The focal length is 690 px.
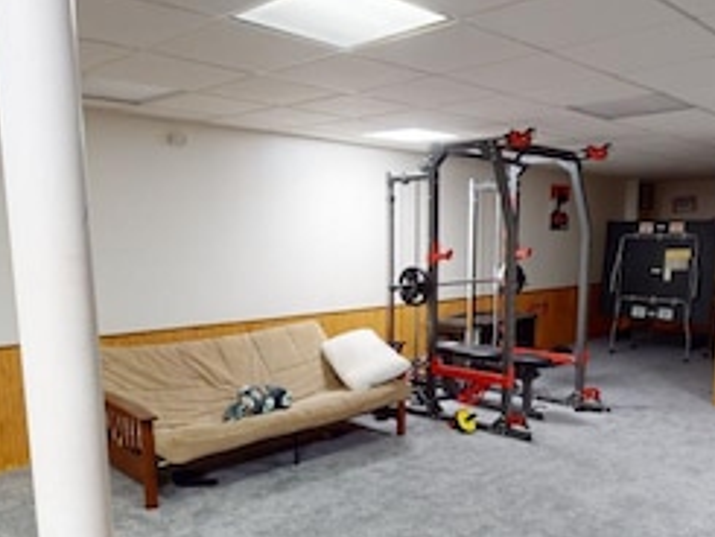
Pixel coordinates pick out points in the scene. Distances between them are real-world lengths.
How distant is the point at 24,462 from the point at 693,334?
7.81m

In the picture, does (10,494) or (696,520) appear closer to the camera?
(696,520)

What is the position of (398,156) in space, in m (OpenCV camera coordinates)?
(0.39, -0.98, 6.49)

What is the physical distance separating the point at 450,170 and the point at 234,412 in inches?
153

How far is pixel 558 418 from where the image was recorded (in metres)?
5.06

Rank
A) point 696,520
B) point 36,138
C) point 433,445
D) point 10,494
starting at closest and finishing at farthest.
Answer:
point 36,138
point 696,520
point 10,494
point 433,445

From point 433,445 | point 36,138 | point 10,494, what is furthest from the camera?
point 433,445

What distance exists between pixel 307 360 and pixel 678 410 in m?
2.96

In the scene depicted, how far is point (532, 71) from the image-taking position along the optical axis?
3.53 meters

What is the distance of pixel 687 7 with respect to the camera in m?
2.57

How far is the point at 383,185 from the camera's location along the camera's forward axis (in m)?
6.40

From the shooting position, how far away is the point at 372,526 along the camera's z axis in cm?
313

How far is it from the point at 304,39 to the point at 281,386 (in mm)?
2448

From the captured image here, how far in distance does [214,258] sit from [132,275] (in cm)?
64

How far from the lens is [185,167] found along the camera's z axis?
197 inches

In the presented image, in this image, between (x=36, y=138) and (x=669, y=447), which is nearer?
(x=36, y=138)

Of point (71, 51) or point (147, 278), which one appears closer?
point (71, 51)

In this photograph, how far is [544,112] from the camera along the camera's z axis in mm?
4659

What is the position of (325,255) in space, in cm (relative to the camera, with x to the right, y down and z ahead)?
(-26, -7, 591)

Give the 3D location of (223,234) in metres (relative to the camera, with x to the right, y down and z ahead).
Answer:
(-0.97, -0.21, 5.20)

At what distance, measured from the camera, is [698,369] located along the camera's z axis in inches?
274

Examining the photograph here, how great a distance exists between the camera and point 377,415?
4803 millimetres

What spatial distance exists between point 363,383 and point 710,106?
281cm
